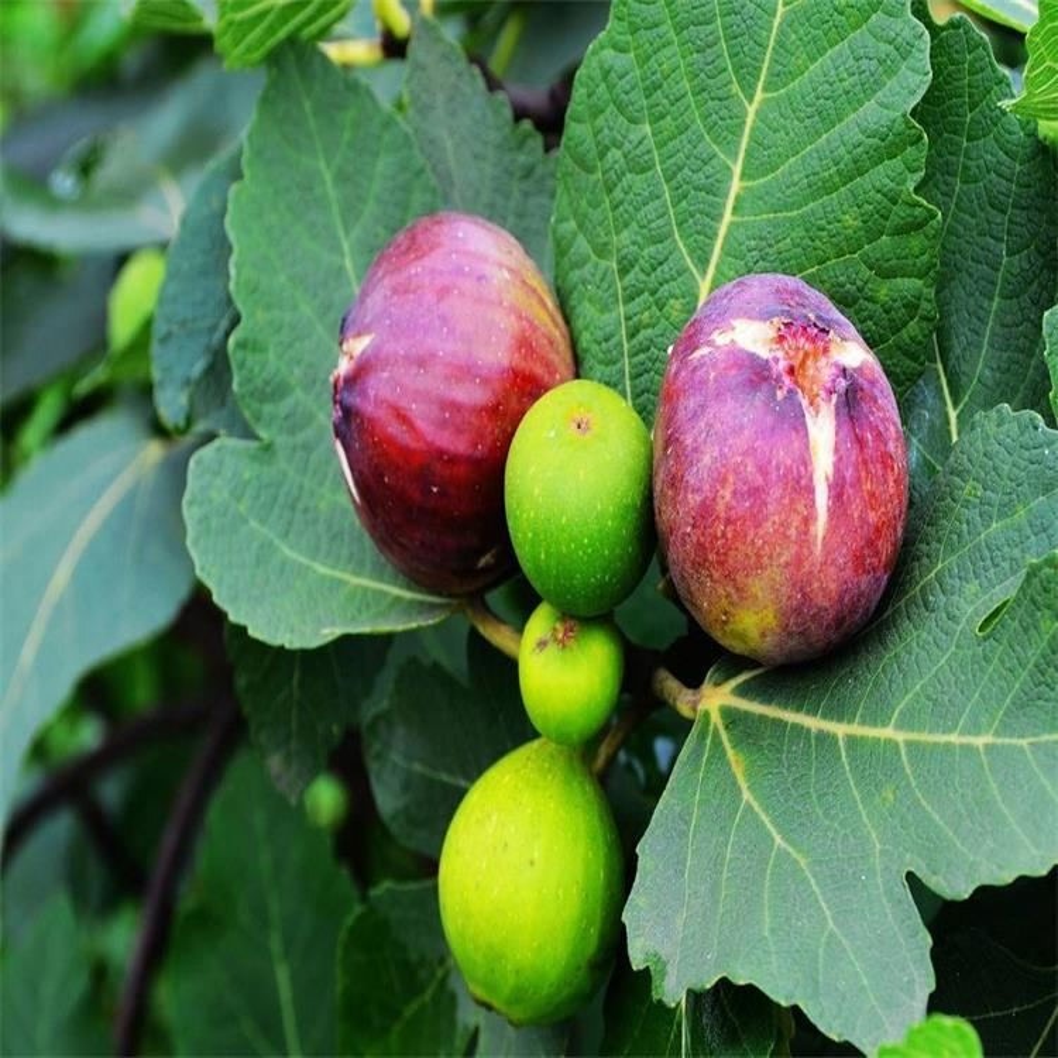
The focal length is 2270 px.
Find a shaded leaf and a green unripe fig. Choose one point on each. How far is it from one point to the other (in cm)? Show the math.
Shaded leaf: at (291, 360), depth ~ 43.4 cm
Green unripe fig: at (533, 883), depth ~ 35.5 cm
Difference across the image ~ 9.9 cm
Depth difference = 43.4 - 35.5 = 7.9 cm
Straight-line distance = sqrt(difference across the image**2 + depth difference**2) = sqrt(9.9**2 + 7.9**2) = 12.7 cm
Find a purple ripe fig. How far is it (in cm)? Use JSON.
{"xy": [777, 470], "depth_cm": 33.4}
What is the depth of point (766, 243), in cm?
37.8
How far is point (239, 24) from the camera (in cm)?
43.3
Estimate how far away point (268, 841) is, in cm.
57.6
